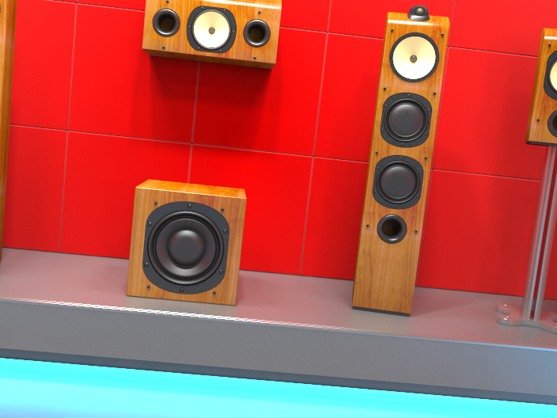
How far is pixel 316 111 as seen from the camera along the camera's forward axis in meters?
2.87

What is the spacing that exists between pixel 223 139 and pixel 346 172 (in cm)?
52

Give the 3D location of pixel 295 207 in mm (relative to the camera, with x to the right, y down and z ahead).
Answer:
(70, -5, 2905)

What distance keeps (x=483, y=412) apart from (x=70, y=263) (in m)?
1.59

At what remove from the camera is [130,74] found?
2.80 meters

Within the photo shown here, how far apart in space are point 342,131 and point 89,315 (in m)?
1.30

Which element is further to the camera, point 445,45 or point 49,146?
point 49,146

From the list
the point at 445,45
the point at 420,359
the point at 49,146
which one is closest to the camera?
the point at 420,359

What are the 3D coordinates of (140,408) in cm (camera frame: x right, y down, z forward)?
(-40, 58, 202)

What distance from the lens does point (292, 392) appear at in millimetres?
2280

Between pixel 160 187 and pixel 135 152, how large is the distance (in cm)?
57

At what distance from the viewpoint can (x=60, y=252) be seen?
9.40ft

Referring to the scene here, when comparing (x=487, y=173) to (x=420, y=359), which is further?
(x=487, y=173)

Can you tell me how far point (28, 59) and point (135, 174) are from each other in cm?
61

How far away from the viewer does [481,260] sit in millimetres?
2982

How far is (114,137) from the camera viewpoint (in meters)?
2.83

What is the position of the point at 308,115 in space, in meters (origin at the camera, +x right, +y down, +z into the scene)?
(0.12, -0.38, 2.87)

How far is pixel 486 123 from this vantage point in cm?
292

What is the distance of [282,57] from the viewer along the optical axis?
9.30 feet

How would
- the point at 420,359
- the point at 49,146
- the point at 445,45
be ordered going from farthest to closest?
the point at 49,146
the point at 445,45
the point at 420,359

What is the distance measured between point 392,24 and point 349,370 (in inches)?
44.6

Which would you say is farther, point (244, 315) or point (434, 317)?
point (434, 317)

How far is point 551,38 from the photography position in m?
2.37
